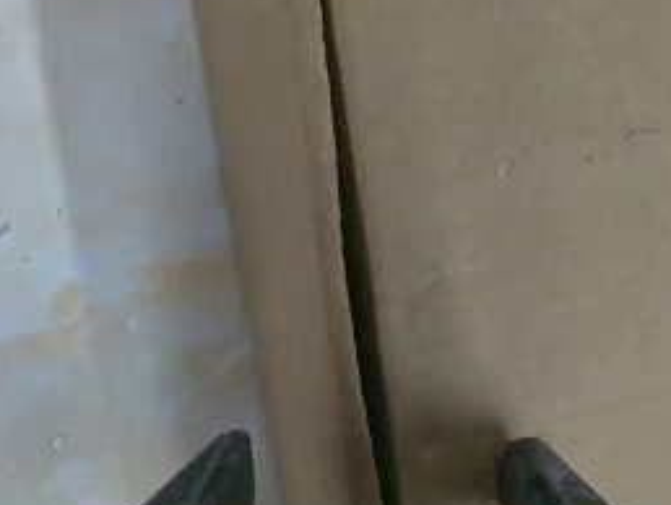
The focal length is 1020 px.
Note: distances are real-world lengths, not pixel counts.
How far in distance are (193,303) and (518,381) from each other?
64 mm

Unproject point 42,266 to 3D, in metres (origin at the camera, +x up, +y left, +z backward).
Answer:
(-0.003, 0.051, -0.180)

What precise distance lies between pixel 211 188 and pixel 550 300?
6.7cm

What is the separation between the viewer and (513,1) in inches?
5.95

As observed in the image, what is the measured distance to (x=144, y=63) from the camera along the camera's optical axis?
0.600 feet

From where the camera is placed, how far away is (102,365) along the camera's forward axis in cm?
18.4

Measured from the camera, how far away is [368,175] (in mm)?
148

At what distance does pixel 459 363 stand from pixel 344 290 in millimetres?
21

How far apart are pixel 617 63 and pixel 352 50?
0.042 meters

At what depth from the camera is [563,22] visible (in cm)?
15.3

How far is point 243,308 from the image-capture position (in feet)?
0.628

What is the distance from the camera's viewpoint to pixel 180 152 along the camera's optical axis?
0.186 meters

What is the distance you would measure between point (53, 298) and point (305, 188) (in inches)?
2.24

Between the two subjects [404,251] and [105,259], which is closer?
[404,251]

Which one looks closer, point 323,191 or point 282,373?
point 323,191

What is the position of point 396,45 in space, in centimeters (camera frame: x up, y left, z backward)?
(2.9, -0.9, -14.7)

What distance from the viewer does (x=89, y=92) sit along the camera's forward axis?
7.10 inches

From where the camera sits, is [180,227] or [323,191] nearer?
[323,191]

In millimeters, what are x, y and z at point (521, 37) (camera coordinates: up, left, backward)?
(31, -28, -152)

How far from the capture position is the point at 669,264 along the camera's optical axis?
16.0 centimetres

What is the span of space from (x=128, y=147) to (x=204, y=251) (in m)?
0.023
